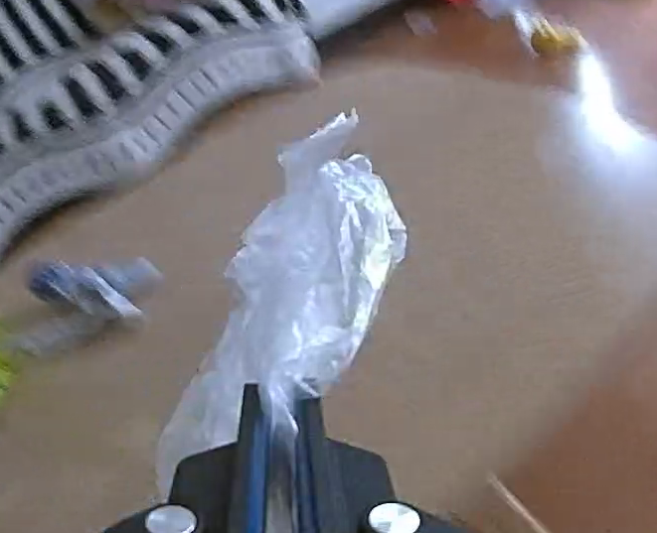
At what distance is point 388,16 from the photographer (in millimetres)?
2247

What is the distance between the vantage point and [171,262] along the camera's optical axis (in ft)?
1.626

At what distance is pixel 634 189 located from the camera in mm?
359

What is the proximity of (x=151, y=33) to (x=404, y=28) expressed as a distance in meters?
1.310

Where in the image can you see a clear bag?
(316, 271)

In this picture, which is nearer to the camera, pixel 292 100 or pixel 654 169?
pixel 654 169

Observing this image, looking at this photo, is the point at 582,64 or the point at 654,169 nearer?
the point at 654,169

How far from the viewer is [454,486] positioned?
0.254m

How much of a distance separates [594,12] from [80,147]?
1651 millimetres

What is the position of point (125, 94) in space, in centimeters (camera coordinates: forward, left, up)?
(108.2, 38.3, 32.8)

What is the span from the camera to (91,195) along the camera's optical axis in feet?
3.646

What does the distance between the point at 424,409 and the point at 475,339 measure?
50mm

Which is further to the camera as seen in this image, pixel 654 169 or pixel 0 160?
pixel 0 160

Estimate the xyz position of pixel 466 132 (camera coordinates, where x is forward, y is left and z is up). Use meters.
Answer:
(0.489, -0.116, 0.110)

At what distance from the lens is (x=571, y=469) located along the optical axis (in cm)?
70.1

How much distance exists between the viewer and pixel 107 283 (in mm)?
467

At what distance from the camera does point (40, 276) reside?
48.4 cm

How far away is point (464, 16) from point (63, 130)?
162.0 centimetres
